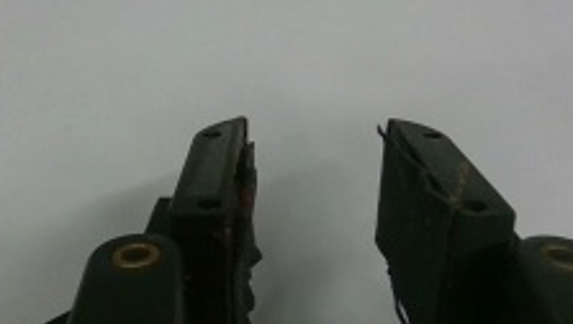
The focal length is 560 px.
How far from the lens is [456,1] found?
178mm

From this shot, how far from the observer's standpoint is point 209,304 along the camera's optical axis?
79mm

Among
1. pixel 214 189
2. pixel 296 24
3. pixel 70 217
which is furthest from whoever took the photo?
pixel 296 24

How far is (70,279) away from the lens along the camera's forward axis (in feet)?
0.423

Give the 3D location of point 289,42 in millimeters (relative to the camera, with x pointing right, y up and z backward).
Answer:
(1, 36, -166)

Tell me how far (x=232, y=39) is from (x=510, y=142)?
8.4 centimetres

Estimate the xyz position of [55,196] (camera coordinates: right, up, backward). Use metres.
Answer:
(-0.058, -0.009, -0.138)

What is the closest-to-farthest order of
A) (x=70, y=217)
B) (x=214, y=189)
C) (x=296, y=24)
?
(x=214, y=189), (x=70, y=217), (x=296, y=24)

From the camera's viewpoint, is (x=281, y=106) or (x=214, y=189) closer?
(x=214, y=189)

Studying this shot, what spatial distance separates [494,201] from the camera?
0.253 feet

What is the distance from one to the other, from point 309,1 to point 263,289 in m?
0.092

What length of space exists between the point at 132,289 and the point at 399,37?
0.129 meters

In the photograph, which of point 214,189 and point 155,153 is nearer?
point 214,189

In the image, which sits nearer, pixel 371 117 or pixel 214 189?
pixel 214 189

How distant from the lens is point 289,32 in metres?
0.168

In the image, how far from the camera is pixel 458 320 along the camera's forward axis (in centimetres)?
7.9

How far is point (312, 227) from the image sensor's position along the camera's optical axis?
0.457 feet

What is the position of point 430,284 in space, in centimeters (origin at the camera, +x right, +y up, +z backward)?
(2.1, -1.7, -8.1)

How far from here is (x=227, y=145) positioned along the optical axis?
94mm

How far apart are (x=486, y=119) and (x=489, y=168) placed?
0.016 meters

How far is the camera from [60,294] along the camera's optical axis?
0.417ft

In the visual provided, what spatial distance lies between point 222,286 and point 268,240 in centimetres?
5.9
